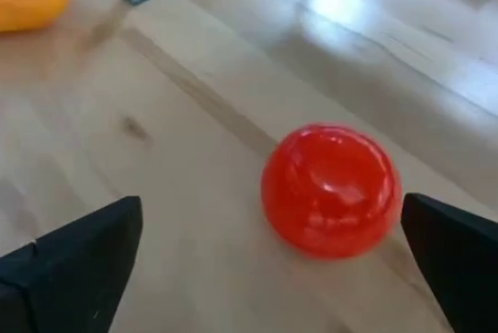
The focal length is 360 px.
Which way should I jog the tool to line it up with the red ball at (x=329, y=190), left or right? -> Right, judging by the image.
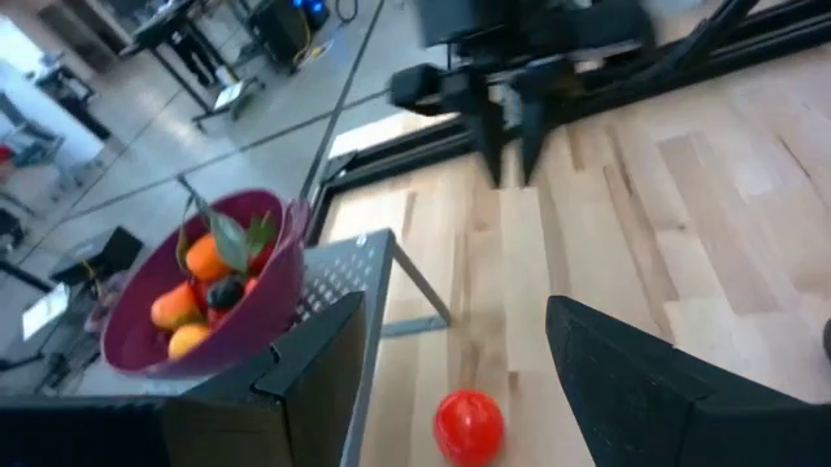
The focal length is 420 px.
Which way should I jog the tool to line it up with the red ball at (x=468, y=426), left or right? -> Right, judging by the image.
